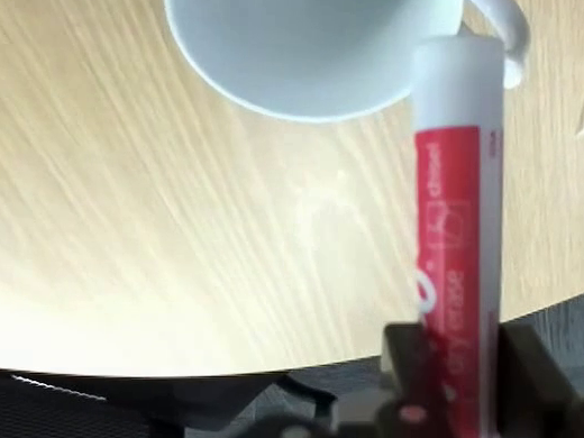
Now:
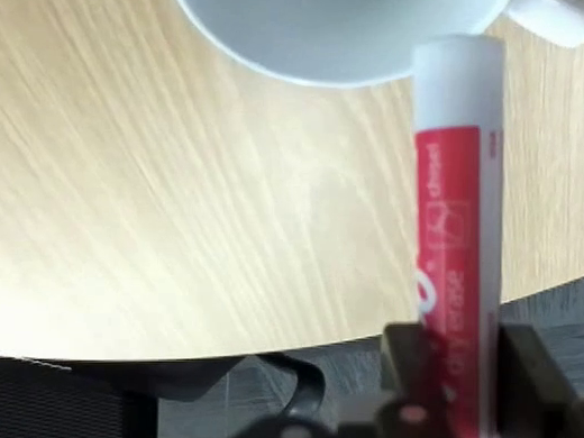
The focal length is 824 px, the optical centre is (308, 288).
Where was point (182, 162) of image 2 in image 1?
[198, 192]
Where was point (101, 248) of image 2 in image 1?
[127, 270]
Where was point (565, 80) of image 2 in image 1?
[533, 118]
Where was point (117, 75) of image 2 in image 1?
[141, 116]
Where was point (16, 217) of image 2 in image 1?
[53, 241]
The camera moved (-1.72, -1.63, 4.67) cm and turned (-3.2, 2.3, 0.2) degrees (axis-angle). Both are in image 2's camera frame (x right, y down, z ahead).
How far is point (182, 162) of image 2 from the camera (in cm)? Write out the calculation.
In image 1: (198, 192)
Lens distortion: small
Without the rotation = (198, 192) rotated by (3.2, -2.3, -0.2) degrees = (163, 145)
Parallax in x = 163 − 182 = -19 px
Pixels from centre = 163 − 308 = -145 px
Depth = (focal length × move right − pixels from centre × move ahead) ÷ parallax = (824 × (-1.72) − (-145) × 4.67) ÷ (-19) = (-1417.28 − (-677.15)) ÷ (-19) = -740.13 ÷ (-19) = 39.0 cm
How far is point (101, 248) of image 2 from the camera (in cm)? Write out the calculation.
In image 1: (127, 270)
Lens distortion: small
Without the rotation = (127, 270) rotated by (3.2, -2.3, -0.2) degrees = (91, 224)
Parallax in y = 224 − 248 = -24 px
Pixels from centre = 224 − 288 = -64 px
Depth = (focal length × move down − pixels from centre × move ahead) ÷ parallax = (824 × (-1.63) − (-64) × 4.67) ÷ (-24) = (-1343.12 − (-298.88)) ÷ (-24) = -1044.24 ÷ (-24) = 43.5 cm
